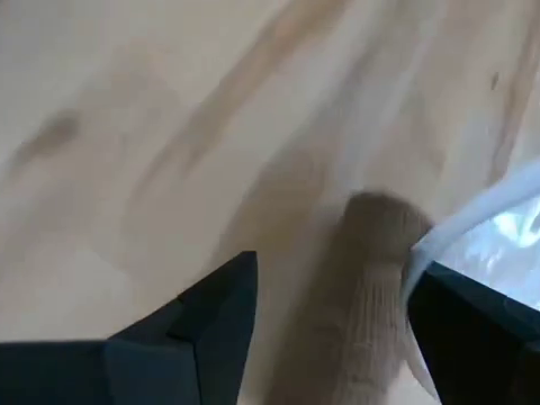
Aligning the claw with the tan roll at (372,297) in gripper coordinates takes 2.7 cm right and 5.2 cm down.
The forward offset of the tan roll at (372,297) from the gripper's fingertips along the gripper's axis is 5.8 cm.
